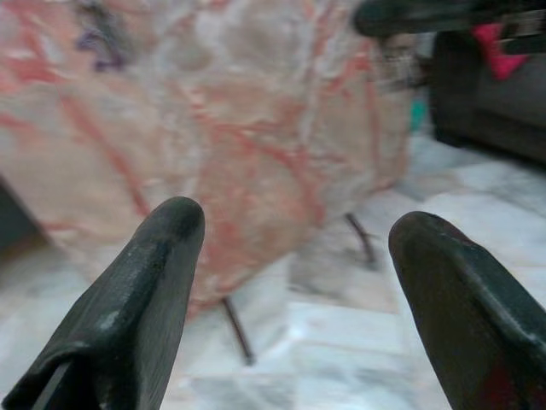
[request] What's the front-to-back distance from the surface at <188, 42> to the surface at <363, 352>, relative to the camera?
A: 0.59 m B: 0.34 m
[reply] B
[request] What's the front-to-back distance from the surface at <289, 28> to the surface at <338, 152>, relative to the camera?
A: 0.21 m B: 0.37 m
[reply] A
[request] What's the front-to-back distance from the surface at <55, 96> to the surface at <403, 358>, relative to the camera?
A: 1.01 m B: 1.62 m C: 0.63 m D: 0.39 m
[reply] D
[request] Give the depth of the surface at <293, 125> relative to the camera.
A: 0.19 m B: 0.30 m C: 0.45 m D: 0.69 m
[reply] D
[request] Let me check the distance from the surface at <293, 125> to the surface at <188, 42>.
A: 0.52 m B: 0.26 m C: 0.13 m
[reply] B
